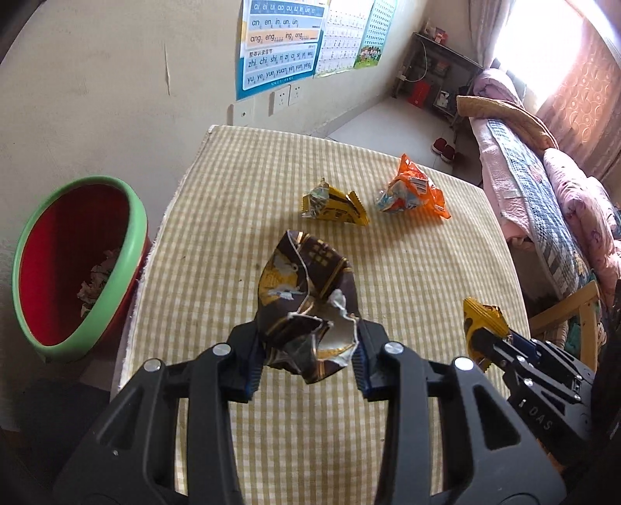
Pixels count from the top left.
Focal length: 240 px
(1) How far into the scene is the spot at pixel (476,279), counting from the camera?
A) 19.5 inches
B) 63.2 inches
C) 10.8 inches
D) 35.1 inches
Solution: C
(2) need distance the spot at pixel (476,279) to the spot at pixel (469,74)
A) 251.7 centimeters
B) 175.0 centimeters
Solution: A
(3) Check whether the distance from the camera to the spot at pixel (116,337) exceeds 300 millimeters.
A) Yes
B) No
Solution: B
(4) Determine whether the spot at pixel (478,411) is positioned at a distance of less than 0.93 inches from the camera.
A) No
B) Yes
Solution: A
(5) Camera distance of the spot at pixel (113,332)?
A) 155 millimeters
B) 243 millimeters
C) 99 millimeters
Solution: A
